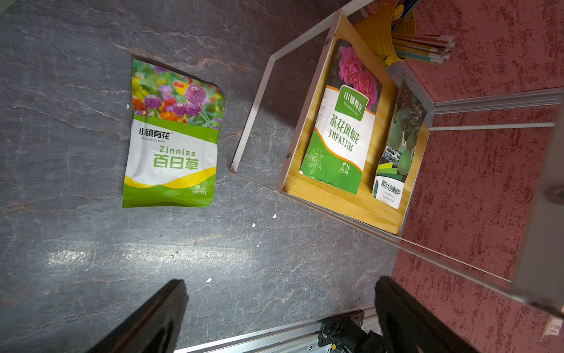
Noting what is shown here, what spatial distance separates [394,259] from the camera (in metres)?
0.74

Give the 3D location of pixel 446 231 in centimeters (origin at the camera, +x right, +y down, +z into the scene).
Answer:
(58.6, 18.6, 69.8)

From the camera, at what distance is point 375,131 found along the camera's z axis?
11.15 inches

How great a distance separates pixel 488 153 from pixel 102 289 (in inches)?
40.53

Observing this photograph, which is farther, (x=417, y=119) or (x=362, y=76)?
(x=417, y=119)

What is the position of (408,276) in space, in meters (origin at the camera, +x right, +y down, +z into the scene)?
(0.493, 0.361, 0.757)

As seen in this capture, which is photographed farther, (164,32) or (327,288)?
(327,288)

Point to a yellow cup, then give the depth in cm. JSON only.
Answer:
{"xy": [387, 33], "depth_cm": 34.8}

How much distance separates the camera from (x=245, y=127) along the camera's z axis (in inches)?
13.51

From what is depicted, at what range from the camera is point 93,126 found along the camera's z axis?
0.784ft

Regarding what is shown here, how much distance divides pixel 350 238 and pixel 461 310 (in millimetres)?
445

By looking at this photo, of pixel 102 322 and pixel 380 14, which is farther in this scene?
pixel 380 14

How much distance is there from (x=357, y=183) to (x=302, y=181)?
9.3 cm

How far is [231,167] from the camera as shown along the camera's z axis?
13.34 inches

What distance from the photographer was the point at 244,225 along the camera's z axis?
1.221 feet

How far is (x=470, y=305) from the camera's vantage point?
61.4 centimetres

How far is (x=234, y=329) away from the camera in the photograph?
39.3 cm

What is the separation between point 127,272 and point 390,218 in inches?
16.44
